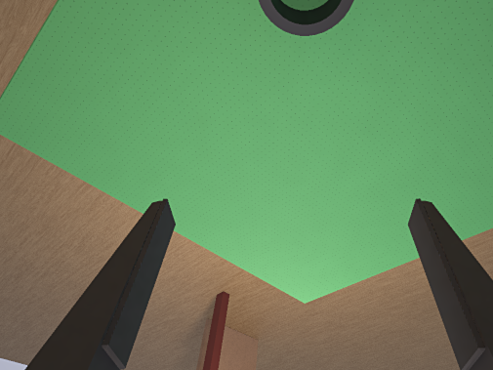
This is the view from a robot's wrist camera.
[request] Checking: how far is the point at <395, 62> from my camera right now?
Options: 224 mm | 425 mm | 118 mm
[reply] 425 mm
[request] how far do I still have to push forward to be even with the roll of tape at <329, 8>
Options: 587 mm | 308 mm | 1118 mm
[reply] 308 mm
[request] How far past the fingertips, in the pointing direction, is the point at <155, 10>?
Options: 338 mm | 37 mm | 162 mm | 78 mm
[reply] 338 mm
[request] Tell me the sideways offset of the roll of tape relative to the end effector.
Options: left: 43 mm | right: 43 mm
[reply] right: 43 mm
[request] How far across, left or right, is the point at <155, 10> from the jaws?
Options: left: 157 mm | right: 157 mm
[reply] left: 157 mm
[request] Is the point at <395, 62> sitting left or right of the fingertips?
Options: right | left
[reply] right
